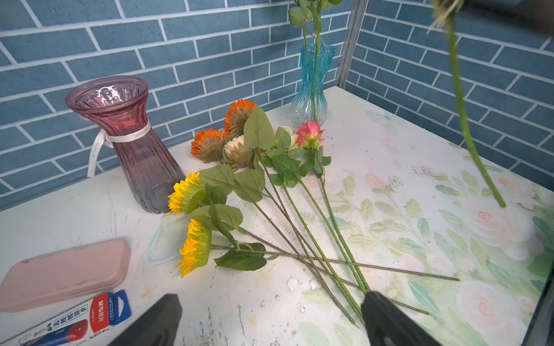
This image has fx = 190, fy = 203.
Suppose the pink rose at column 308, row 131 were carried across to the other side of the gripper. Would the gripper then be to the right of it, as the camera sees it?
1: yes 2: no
1

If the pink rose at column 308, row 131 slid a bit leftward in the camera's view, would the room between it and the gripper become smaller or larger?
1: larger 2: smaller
2

